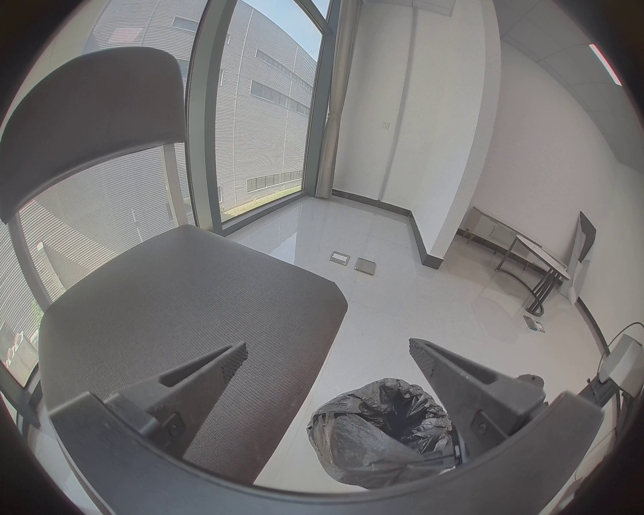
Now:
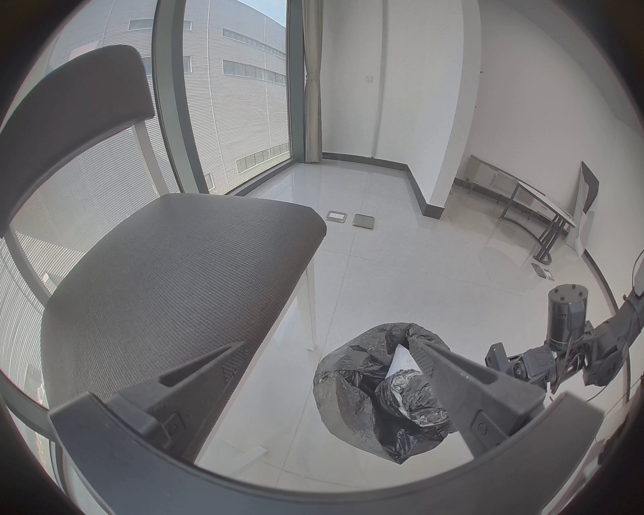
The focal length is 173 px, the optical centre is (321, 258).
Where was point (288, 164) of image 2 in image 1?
[298, 196]
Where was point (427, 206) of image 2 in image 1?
[428, 256]
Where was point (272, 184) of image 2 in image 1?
[280, 214]
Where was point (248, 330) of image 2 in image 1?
[287, 409]
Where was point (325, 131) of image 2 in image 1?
[338, 169]
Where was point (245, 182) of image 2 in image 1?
[255, 208]
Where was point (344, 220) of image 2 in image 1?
[346, 263]
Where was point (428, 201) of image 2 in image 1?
[428, 251]
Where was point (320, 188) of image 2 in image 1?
[327, 226]
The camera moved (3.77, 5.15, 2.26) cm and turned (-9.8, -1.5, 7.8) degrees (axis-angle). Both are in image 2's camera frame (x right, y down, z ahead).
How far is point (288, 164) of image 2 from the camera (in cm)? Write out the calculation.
Same point in image 1: (298, 196)
Lens distortion: too large to triangulate
Depth ≈ 176.7 cm
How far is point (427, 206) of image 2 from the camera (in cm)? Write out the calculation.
Same point in image 1: (428, 256)
Lens distortion: too large to triangulate
Depth ≈ 106.7 cm
